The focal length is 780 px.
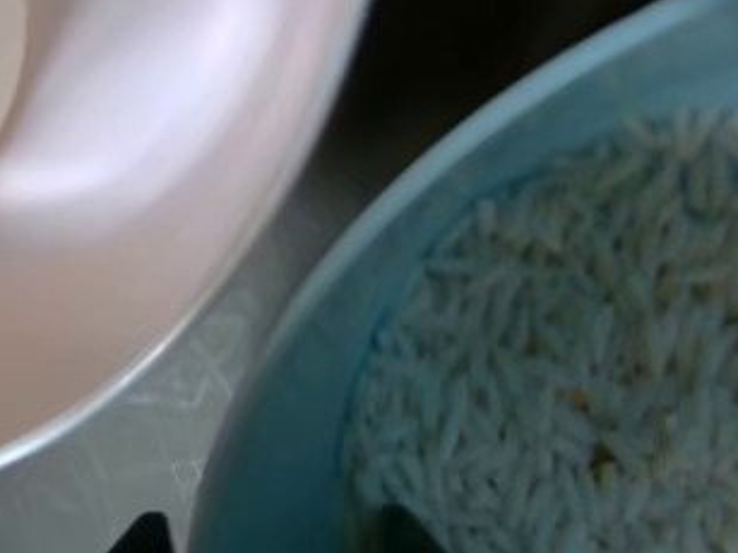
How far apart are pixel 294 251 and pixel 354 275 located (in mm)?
23

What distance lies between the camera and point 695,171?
92mm

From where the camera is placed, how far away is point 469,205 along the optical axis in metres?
0.091

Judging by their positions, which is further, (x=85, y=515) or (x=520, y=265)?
(x=85, y=515)

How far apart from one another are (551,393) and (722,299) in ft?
0.070

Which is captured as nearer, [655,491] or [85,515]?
[655,491]

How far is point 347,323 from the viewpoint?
0.296 ft

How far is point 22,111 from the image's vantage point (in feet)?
0.341

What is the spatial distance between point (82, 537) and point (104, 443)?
1.9 centimetres

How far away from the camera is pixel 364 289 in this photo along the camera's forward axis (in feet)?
0.293

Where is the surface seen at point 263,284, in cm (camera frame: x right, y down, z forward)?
(-1.5, 0.1, 10.9)

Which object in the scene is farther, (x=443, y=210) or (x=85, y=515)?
(x=85, y=515)

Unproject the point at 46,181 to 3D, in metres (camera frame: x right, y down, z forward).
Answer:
(-0.046, -0.014, 0.106)

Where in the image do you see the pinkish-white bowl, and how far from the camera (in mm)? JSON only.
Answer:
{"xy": [143, 188], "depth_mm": 105}

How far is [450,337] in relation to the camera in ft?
0.309

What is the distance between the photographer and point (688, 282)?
0.094 metres

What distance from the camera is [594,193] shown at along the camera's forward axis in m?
0.092

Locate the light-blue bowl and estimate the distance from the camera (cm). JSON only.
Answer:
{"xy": [287, 429], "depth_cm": 8.9}
